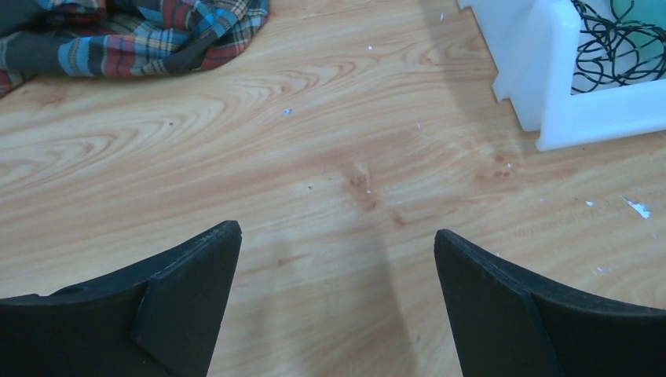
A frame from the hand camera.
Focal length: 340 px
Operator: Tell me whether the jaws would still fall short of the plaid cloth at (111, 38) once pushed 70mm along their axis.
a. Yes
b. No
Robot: a
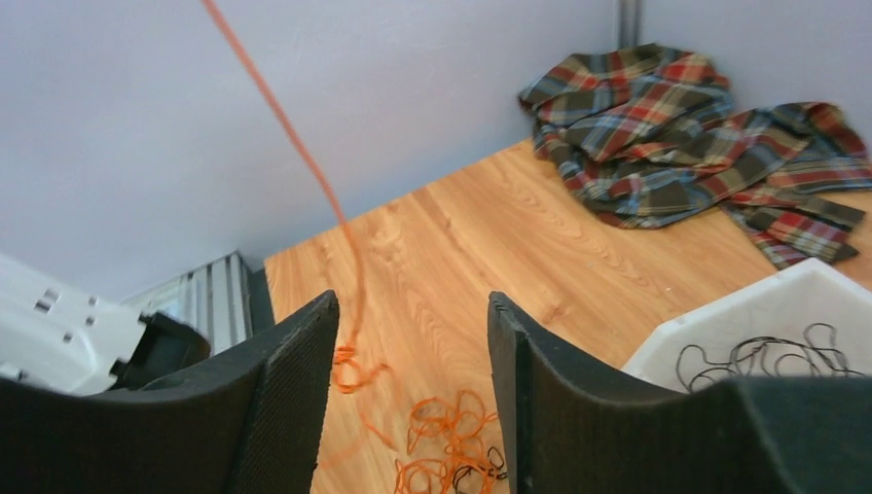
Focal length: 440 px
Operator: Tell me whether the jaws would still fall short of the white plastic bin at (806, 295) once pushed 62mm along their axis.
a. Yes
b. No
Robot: a
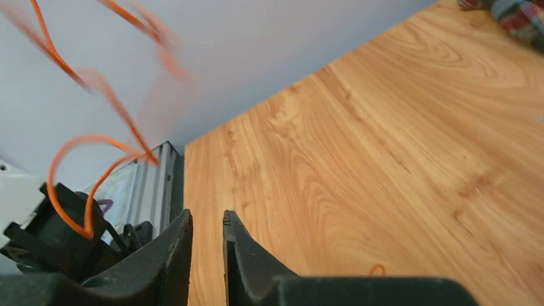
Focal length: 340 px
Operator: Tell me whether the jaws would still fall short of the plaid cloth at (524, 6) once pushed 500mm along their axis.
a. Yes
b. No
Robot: b
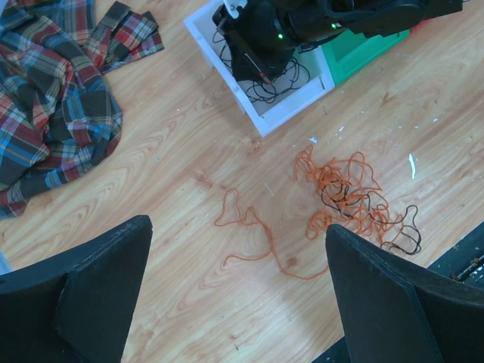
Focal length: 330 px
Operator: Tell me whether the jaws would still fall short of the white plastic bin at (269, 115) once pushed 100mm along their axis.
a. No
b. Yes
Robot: b
